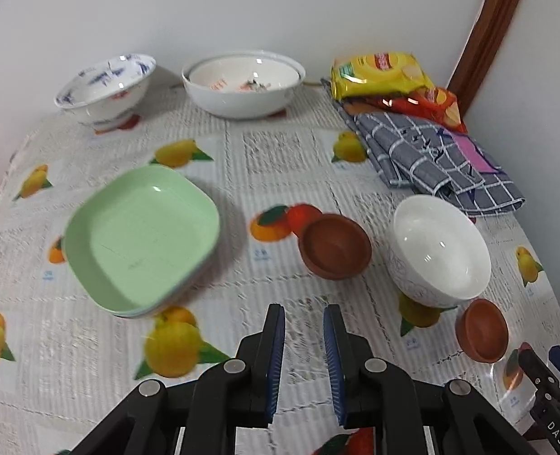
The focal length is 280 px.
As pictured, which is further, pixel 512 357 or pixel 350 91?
pixel 350 91

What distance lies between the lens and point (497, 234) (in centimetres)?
33.5

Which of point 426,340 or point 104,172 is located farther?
point 104,172

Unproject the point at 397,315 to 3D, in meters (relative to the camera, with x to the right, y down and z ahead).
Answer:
(0.115, 0.086, 0.248)

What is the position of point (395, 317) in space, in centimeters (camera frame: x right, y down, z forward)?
(11.3, 8.8, 24.7)

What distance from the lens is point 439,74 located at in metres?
0.54

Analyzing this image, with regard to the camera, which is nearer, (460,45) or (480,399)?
(480,399)

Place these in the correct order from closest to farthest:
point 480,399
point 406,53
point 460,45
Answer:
1. point 480,399
2. point 406,53
3. point 460,45

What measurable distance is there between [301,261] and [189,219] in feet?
0.39

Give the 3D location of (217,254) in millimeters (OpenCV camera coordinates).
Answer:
(-62, 26, 268)

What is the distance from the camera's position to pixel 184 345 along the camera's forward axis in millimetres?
212

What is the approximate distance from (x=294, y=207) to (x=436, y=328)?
204 mm

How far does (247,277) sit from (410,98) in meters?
0.44

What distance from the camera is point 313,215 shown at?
0.31 m

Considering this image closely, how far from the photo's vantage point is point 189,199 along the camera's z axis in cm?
26.4

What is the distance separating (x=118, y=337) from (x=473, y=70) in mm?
834

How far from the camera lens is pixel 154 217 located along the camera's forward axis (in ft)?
0.87

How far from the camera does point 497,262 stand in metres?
0.30

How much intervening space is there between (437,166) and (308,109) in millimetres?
245

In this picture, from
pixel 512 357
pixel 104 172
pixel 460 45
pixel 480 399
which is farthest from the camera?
pixel 460 45

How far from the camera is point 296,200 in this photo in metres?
0.32

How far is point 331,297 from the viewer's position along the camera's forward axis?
25.4cm

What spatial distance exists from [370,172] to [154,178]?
27.8 centimetres
